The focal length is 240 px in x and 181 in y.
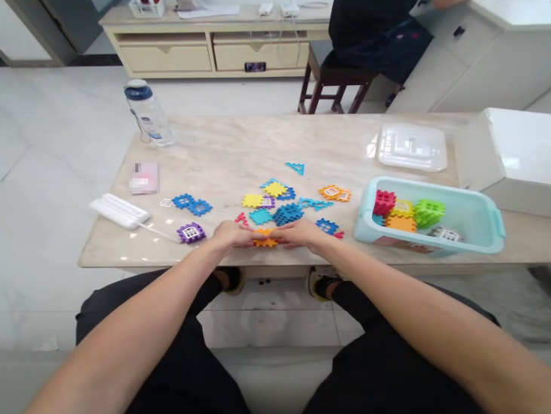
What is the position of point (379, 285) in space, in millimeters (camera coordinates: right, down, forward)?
(130, 131, 308)

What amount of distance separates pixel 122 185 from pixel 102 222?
14.6 centimetres

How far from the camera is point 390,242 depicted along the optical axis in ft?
1.772

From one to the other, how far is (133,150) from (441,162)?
922mm

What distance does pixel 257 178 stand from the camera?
669 millimetres

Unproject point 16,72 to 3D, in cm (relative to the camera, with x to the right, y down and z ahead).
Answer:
(-202.0, -138.9, 174.1)

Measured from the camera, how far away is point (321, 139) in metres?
0.814

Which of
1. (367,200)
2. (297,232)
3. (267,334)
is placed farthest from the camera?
(267,334)

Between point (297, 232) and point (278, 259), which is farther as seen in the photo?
point (278, 259)

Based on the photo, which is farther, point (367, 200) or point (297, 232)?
point (367, 200)

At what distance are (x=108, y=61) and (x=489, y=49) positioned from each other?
2.364m

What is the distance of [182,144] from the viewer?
74.8cm

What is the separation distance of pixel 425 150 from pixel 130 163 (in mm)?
890

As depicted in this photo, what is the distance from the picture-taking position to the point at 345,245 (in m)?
0.374

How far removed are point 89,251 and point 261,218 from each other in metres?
0.420

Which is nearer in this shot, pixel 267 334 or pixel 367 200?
pixel 367 200

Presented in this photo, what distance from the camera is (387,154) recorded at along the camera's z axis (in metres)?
0.760

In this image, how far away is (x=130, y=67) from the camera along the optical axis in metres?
1.513

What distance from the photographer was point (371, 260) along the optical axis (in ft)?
1.119

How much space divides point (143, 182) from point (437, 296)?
68.3 cm

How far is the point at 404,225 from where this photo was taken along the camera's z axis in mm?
544

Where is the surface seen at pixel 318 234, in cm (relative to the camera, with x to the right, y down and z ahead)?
(7.1, 6.3, 41.2)

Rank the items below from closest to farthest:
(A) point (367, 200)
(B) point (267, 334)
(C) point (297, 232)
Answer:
(C) point (297, 232) < (A) point (367, 200) < (B) point (267, 334)
